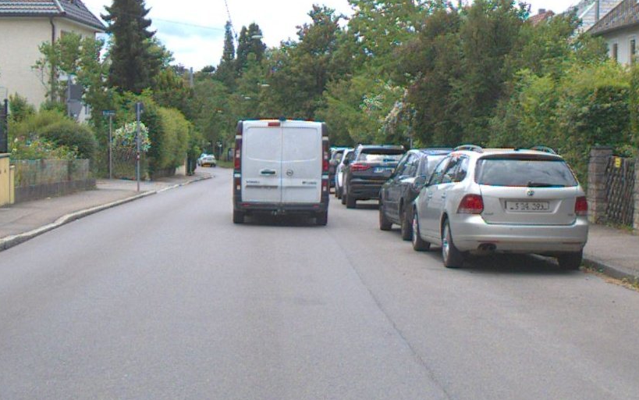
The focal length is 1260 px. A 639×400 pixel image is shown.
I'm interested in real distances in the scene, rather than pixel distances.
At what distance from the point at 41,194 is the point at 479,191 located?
19652mm

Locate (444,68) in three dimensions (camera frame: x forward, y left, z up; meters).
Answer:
(35.72, -3.54, 3.57)

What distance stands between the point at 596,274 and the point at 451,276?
1.82 metres

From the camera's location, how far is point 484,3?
1345 inches

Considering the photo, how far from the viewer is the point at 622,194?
76.4 ft

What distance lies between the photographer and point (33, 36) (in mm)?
59887

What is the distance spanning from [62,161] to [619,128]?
19654 mm

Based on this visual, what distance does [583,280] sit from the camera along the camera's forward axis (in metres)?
14.7

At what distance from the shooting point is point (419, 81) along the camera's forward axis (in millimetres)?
39476

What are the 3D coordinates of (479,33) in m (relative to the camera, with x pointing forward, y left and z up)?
(34.50, -4.40, 4.34)

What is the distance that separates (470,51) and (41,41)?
30695 mm

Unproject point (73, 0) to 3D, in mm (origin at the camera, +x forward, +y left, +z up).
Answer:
(64654, 12728, 9852)

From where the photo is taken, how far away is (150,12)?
7901 cm

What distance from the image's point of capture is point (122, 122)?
70.1 m

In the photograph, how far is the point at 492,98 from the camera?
35.7 meters

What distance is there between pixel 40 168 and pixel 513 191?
20.0 meters

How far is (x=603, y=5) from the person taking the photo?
68.6 metres

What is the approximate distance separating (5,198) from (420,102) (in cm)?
1664
